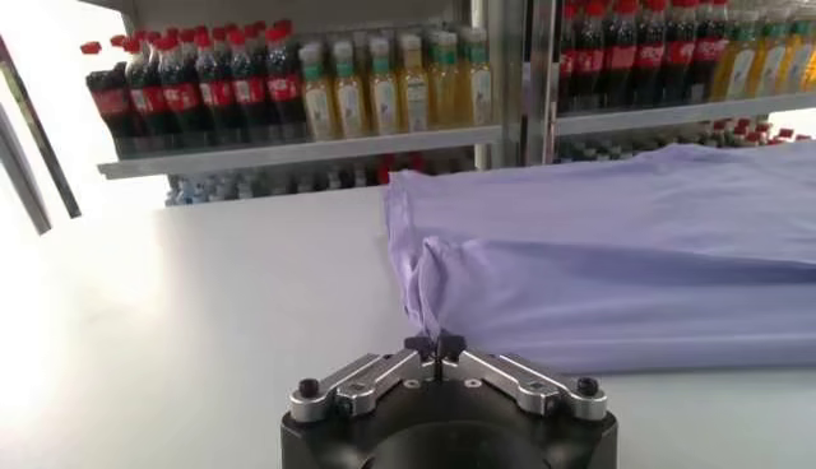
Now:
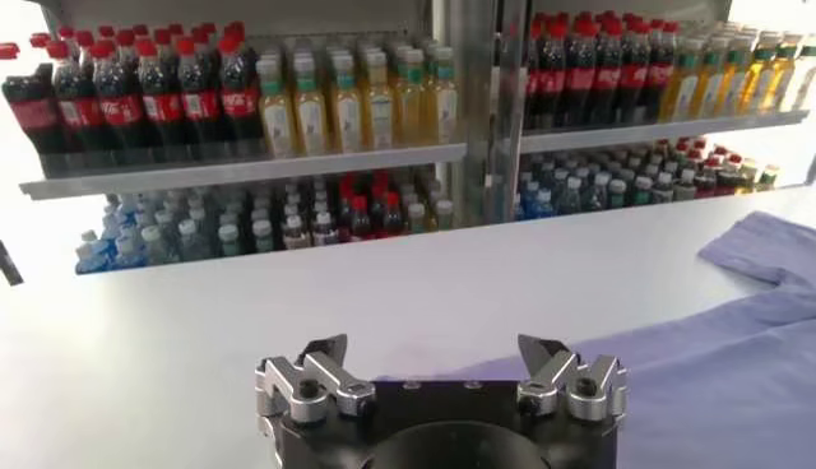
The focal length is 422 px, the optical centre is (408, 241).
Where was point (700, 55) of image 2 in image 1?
[757, 27]
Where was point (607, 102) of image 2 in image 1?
[651, 81]
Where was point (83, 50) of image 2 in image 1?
[152, 47]
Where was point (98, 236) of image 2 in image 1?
hidden
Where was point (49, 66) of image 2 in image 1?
[124, 63]
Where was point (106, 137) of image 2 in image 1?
[168, 121]
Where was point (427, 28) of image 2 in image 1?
[466, 18]
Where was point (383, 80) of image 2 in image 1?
[417, 64]
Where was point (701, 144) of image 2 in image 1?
[764, 127]
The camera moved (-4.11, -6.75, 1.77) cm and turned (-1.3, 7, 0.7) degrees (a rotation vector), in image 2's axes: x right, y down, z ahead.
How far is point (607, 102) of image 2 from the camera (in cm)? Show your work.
In image 1: (651, 81)
Lens distortion: small
Corrected for the turn = (651, 81) rotated by (1.3, -7, -0.7) degrees = (586, 77)
Parallax in y = 77 - 102 = -25 px
Pixels from centre = 77 - 241 = -164 px
Depth = (focal length * move down - pixels from centre * move ahead) / parallax = (422 * (-6.75) - (-164) * 1.77) / (-25) = (-2848.5 - (-290.28)) / (-25) = -2558.22 / (-25) = 102.3 cm
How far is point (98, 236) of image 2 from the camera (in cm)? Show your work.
In image 1: hidden, so can't triangulate
Depth ~ 99.3 cm
